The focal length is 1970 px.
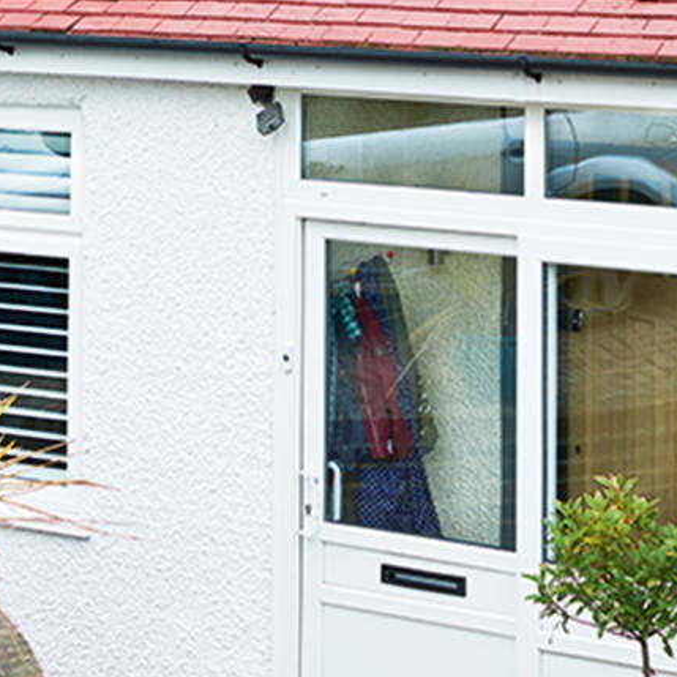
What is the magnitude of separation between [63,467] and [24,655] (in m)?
1.75

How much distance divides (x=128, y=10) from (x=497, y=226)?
1972 mm

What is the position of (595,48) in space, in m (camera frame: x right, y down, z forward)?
(0.98, -1.10, 7.44)

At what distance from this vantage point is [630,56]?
7.34 meters

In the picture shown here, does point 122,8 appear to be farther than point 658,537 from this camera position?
Yes

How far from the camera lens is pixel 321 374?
8.68 m

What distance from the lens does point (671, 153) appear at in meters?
7.69

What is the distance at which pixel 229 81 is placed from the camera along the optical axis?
8.50m

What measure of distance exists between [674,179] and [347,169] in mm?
1527

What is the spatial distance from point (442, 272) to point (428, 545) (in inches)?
45.9

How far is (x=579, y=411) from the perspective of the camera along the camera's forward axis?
8138 mm

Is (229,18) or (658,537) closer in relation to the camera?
(658,537)

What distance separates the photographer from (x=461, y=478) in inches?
334

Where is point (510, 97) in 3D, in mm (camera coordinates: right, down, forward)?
(687, -961, 7826)

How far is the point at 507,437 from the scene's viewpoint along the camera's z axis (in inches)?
329

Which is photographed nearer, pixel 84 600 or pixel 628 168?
pixel 628 168

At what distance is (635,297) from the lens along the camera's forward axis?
26.0 feet

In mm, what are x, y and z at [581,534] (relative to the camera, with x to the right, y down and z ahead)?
(818, 655, 6722)

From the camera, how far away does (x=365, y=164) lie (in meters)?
8.48

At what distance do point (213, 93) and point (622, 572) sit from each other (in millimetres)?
3175

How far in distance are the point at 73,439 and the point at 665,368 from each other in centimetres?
290
